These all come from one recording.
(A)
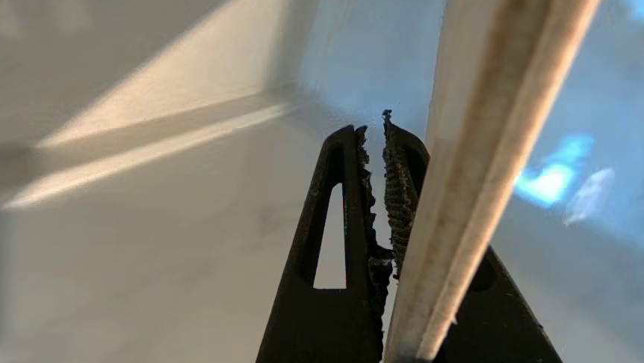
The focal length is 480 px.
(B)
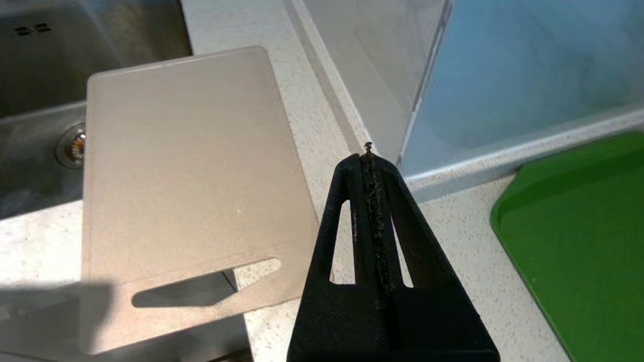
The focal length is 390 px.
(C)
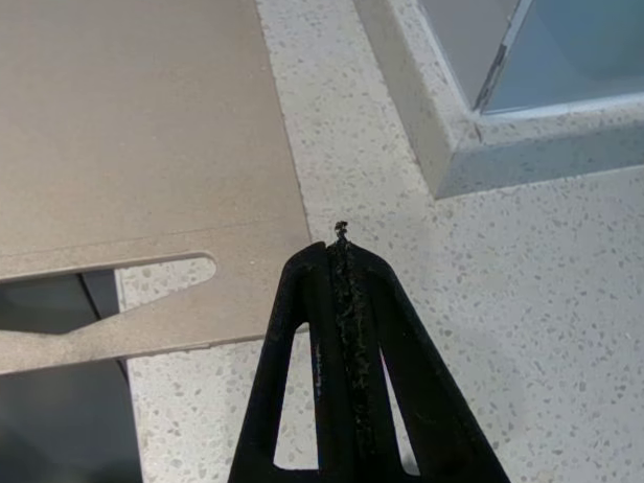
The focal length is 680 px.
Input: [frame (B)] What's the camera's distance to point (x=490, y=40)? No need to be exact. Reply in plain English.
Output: The depth is 27 cm.
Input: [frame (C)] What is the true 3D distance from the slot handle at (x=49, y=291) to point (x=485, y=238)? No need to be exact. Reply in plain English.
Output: Best guess: 23 cm.
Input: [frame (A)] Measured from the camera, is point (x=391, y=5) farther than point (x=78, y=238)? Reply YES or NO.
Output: YES
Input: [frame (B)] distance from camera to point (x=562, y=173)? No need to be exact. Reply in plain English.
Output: It's about 44 cm away.
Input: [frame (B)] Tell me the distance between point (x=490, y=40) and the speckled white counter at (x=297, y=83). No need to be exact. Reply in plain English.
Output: roughly 31 cm
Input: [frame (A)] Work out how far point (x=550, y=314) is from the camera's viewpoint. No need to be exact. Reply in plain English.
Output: Somewhere near 46 cm.
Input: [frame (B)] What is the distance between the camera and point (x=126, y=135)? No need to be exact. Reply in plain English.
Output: It's 49 cm away.
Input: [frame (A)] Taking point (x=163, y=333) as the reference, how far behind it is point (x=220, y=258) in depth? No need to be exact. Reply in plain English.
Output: 8 cm.
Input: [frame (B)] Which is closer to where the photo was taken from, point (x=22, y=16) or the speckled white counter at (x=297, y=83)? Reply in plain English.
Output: The speckled white counter at (x=297, y=83) is closer.
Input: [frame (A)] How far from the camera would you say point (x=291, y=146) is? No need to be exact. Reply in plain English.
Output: Looks like 60 cm.
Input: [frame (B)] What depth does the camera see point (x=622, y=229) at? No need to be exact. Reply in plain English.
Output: Looks like 43 cm.
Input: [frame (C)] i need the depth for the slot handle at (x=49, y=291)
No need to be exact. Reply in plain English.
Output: Close to 32 cm.
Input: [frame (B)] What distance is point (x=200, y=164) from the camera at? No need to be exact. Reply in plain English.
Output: I'd say 47 cm.
